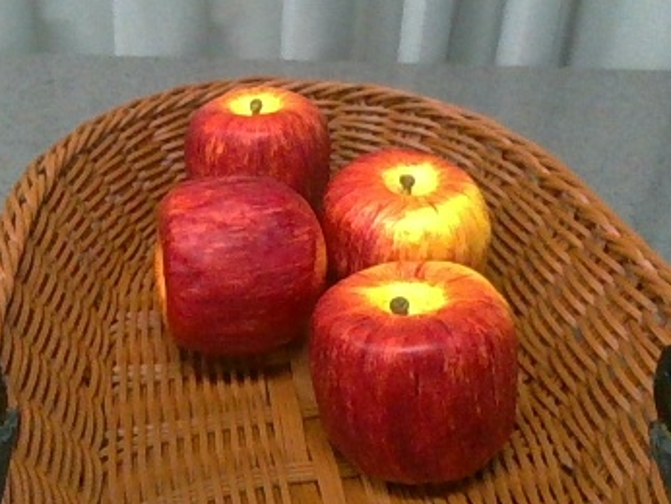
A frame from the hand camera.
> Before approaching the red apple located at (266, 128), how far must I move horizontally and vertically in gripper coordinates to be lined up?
Right: 0.1 centimetres and down: 7.5 centimetres.
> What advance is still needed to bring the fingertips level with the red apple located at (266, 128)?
23.2 centimetres.
